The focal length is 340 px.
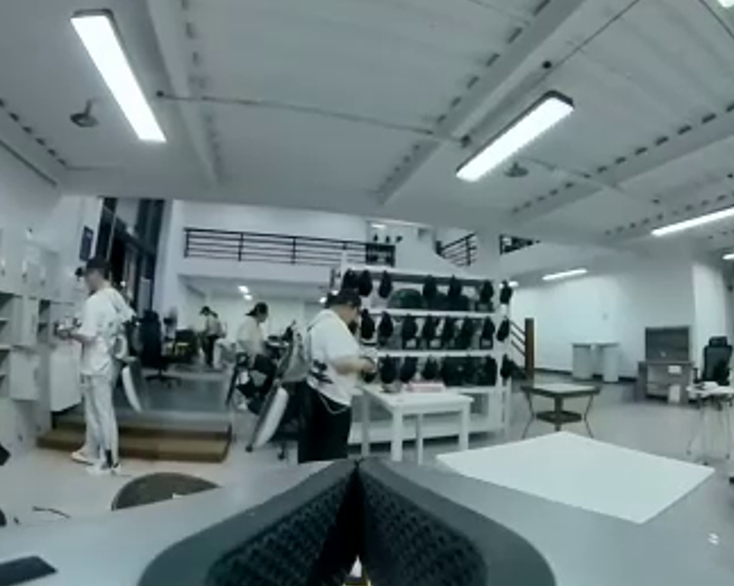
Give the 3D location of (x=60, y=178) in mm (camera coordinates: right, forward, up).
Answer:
(-3536, 3077, 1317)

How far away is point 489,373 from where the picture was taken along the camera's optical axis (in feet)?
12.232

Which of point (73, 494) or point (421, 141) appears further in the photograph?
point (421, 141)

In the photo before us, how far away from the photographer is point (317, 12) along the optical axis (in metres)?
1.586

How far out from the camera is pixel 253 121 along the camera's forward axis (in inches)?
105.65

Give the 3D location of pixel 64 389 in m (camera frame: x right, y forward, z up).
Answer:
(-3.068, 2.770, -0.988)

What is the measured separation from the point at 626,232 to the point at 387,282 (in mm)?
4001

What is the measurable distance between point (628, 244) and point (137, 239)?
26.292 feet

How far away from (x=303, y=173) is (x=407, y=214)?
54.92 inches

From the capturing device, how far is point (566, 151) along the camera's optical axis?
2880 mm

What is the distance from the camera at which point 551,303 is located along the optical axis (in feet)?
18.380

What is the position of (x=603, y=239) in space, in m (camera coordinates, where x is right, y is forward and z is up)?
(3.674, 4.704, 0.826)

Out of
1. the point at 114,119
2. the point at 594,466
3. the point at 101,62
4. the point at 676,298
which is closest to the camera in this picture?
the point at 594,466

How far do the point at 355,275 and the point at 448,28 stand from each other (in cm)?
224.5

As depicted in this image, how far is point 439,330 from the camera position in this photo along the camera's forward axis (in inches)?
142.88

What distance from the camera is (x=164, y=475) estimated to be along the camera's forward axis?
1083mm

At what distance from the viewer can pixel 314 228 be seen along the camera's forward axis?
206.20 inches

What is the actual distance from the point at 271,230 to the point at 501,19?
4261 millimetres

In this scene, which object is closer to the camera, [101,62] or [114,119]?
[101,62]

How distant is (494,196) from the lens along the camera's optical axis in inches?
161.83

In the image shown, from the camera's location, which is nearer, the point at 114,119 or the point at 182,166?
the point at 114,119

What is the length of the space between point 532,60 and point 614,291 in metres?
4.955

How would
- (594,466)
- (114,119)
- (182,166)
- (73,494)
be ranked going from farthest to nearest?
(182,166), (114,119), (73,494), (594,466)
